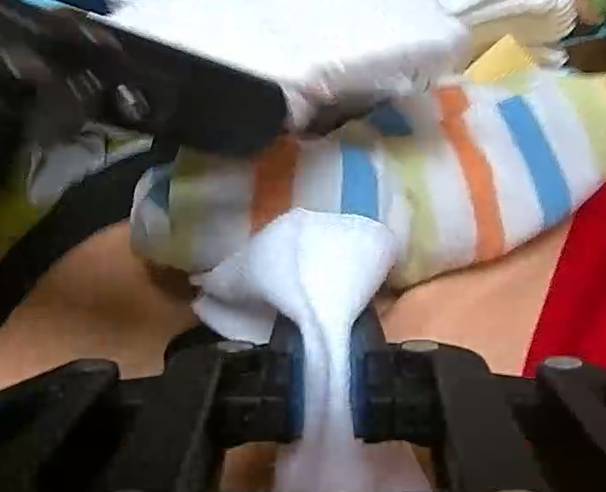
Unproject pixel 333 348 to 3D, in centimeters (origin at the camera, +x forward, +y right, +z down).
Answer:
(12.4, 0.6, 1.9)

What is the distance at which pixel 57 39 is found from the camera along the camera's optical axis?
103 mm

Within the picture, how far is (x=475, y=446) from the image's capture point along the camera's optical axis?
72 millimetres

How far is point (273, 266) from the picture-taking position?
0.140 meters

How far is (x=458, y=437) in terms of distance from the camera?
0.244 ft

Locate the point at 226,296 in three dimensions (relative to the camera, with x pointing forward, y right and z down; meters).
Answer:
(0.157, -0.018, 0.012)

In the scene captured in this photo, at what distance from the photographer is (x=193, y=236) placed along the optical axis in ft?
0.540

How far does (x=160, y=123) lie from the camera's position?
0.125m

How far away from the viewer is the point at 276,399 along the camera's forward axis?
0.101 metres

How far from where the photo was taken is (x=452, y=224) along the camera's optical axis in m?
0.172

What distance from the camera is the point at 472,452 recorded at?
7.1 cm

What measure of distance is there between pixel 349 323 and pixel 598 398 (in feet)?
0.185

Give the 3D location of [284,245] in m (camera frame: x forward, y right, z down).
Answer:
(0.142, -0.004, 0.000)
